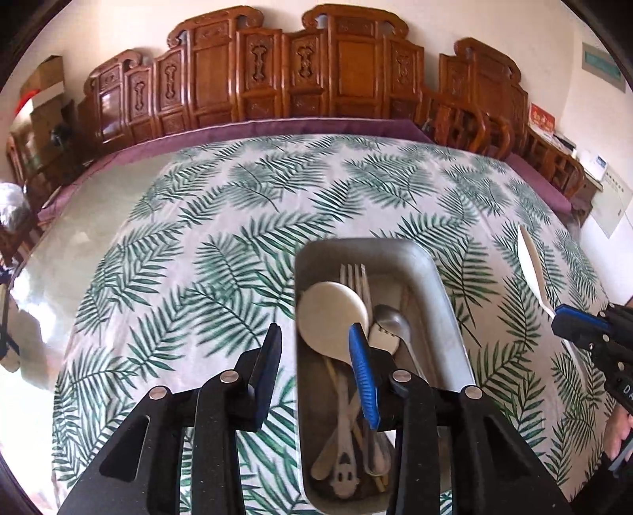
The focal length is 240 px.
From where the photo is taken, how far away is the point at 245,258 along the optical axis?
266 mm

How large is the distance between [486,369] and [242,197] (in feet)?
1.255

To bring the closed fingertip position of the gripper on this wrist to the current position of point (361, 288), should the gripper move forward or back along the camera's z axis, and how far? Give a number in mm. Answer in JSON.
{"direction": "forward", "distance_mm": 82}

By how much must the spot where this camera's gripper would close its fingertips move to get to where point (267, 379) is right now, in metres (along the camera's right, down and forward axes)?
(-0.019, 0.008, -0.044)

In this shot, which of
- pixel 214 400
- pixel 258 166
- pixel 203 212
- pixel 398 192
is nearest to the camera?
pixel 214 400

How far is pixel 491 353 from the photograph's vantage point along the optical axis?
19.1 centimetres

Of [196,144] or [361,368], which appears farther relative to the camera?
[196,144]

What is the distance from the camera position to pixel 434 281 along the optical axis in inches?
7.54

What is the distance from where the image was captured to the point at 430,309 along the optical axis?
20.1 cm

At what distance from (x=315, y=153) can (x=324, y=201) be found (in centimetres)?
17.1

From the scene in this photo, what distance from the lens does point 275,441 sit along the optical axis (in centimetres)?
15.0

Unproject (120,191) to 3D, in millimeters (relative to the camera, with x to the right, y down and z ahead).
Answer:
(-436, -175, 392)

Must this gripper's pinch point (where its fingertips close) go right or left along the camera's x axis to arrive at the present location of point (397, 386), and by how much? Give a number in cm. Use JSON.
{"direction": "right", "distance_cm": 2.8}

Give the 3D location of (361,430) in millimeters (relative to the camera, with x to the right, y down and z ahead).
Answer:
(33, 115, 146)

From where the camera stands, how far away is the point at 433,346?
19.3 cm

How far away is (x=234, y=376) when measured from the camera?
3.05 inches

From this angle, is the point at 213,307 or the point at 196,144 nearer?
the point at 213,307

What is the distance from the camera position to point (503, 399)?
15.8 cm

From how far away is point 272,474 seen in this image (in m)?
0.131

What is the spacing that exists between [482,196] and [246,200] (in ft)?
1.429

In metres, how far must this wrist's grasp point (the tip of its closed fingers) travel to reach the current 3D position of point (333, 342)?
0.056

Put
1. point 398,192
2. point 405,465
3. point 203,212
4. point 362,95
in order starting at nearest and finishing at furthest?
1. point 405,465
2. point 203,212
3. point 398,192
4. point 362,95

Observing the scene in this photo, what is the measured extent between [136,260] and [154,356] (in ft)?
0.481

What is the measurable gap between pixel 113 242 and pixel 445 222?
0.515 metres

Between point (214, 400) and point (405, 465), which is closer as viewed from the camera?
point (405, 465)

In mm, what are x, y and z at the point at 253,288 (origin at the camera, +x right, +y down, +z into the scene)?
(-63, 20, 240)

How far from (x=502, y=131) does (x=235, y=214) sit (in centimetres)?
90.7
